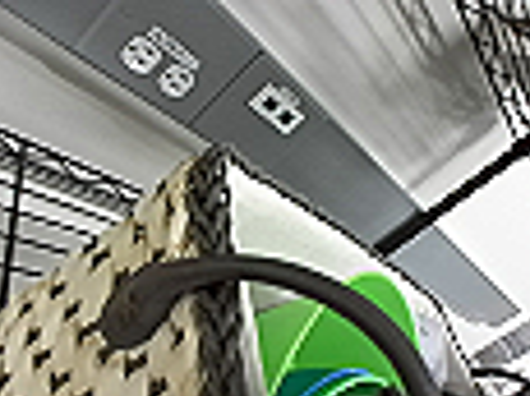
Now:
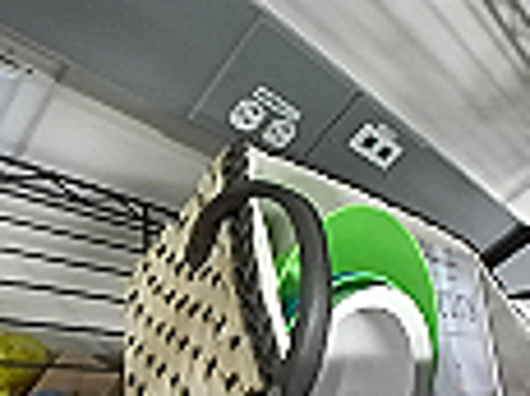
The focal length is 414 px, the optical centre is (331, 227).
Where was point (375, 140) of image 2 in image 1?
[277, 103]
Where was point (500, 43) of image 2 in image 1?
[401, 28]
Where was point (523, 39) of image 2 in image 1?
[421, 27]
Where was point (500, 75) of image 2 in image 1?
[401, 60]
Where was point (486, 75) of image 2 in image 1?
[388, 58]
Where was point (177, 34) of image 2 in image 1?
out of view
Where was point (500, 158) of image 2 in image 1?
[401, 144]
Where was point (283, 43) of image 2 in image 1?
out of view
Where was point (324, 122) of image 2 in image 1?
[225, 76]
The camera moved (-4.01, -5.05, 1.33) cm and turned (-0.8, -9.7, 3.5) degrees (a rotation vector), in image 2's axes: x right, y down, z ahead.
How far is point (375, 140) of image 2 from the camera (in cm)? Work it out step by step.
Same point in image 1: (277, 103)
Lens distortion: small
Without the rotation = (277, 103) rotated by (0.8, 9.7, -3.5) degrees = (340, 99)
Disparity in y = 99 − 140 = -41 px
Pixels from centre = 99 − 227 = -128 px
Depth = (focal length × move down − pixels from centre × move ahead) / disparity = (414 × (-5.05) − (-128) × 1.33) / (-41) = (-2090.7 − (-170.24)) / (-41) = -1920.46 / (-41) = 46.8 cm
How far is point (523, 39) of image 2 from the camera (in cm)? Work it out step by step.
Same point in image 1: (421, 27)
Lens distortion: small
Without the rotation = (421, 27) rotated by (0.8, 9.7, -3.5) degrees = (485, 2)
Disparity in x = 485 − 523 = -38 px
Pixels from centre = 485 − 331 = 154 px
Depth = (focal length × move right − pixels from centre × move ahead) / disparity = (414 × (-4.01) − 154 × 1.33) / (-38) = (-1660.14 − 204.82) / (-38) = -1864.96 / (-38) = 49.1 cm
